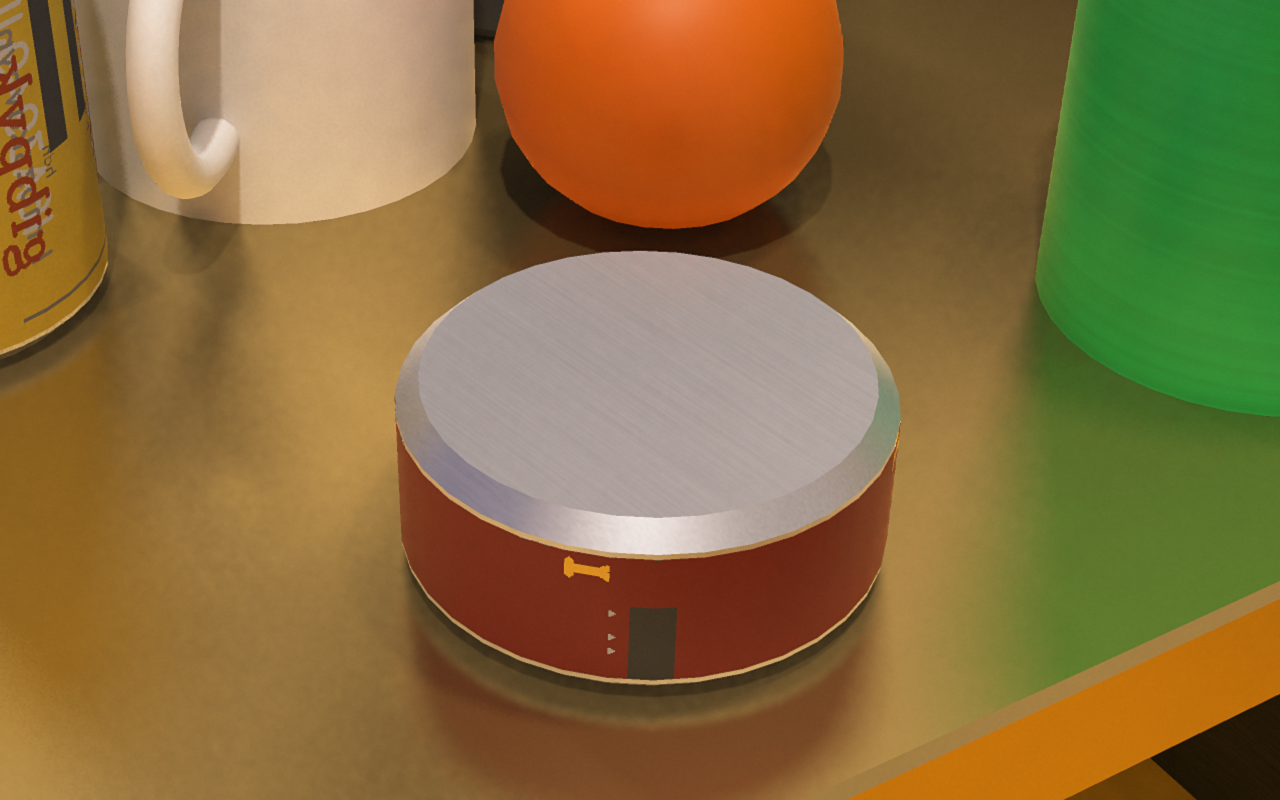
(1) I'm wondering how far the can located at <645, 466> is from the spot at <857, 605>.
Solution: about 1.9 inches
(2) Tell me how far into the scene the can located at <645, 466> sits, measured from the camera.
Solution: about 13.5 inches
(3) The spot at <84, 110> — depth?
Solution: about 16.6 inches
